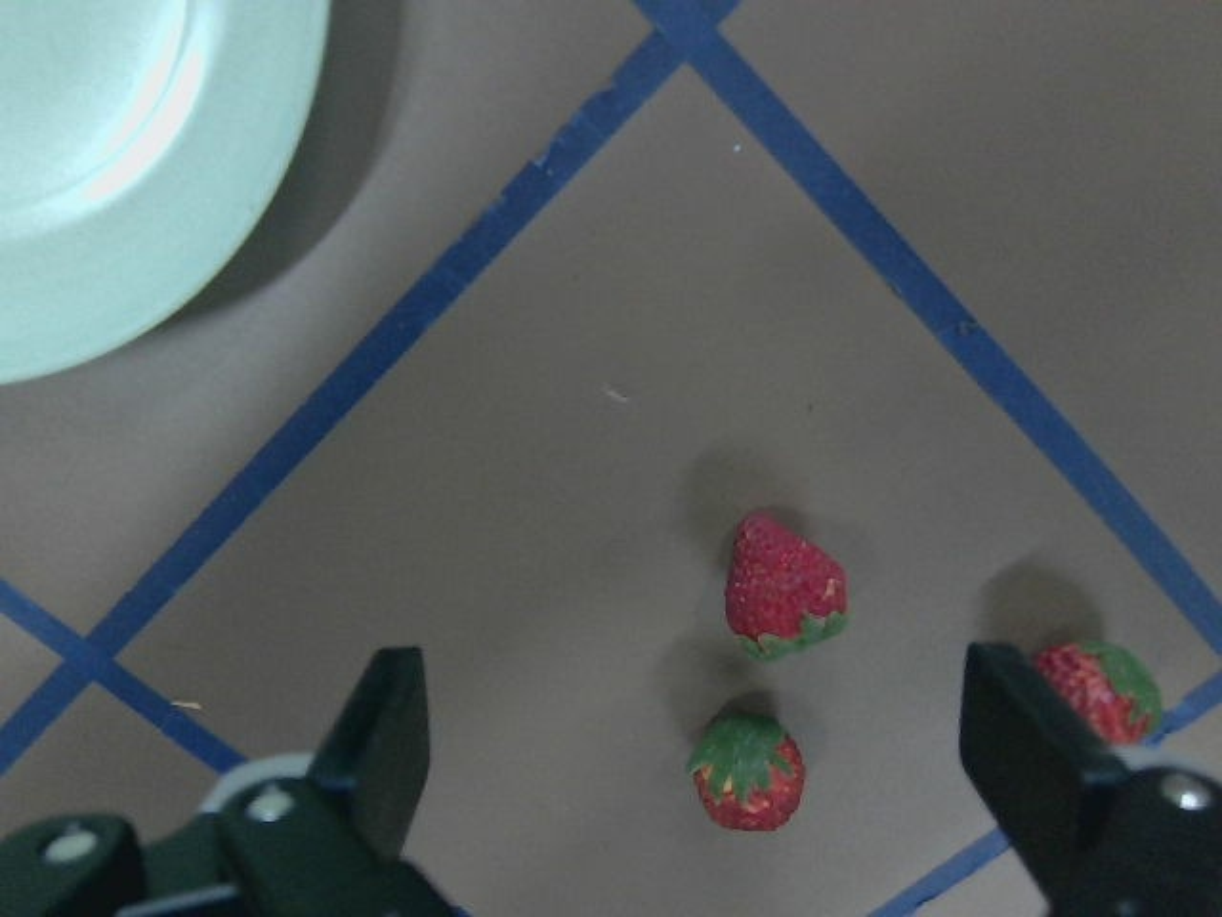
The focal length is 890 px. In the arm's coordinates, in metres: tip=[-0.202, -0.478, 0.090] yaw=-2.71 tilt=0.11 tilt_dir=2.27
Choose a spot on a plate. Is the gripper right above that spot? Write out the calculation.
Plate: at (155, 113)
Going straight down, the gripper lands at: (666, 503)
Gap right in the picture ≈ -0.114 m
Gap up in the picture ≈ 0.099 m
Picture right, in the arm's axes = (cos(yaw), sin(yaw)) = (cos(-2.71), sin(-2.71)) = (-0.908, -0.418)
Picture up, in the arm's axes = (-sin(yaw), cos(yaw)) = (0.418, -0.908)
Move = gap right × picture right + gap up × picture up = -0.114 × (-0.908, -0.418) + 0.099 × (0.418, -0.908) = (0.145, -0.042) m
Goal = tip + move = (-0.202, -0.478) + (0.145, -0.042) = (-0.057, -0.520) m
Length of the move = √(0.145² + (-0.042)²) = 0.151 m
Lined up (within 0.02 m)? 0.151 ≥ 0.02, so no
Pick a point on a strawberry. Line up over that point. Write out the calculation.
Strawberry: at (787, 600)
Going straight down, the gripper lands at: (666, 503)
Gap right in the picture ≈ 0.029 m
Gap up in the picture ≈ -0.017 m
Picture right, in the arm's axes = (cos(yaw), sin(yaw)) = (cos(-2.71), sin(-2.71)) = (-0.908, -0.418)
Picture up, in the arm's axes = (-sin(yaw), cos(yaw)) = (0.418, -0.908)
Move = gap right × picture right + gap up × picture up = 0.029 × (-0.908, -0.418) + (-0.017) × (0.418, -0.908) = (-0.033, 0.003) m
Goal = tip + move = (-0.202, -0.478) + (-0.033, 0.003) = (-0.235, -0.475) m
Length of the move = √((-0.033)² + 0.003²) = 0.033 m
Lined up before moving (within 0.02 m)? 0.033 ≥ 0.02, so no
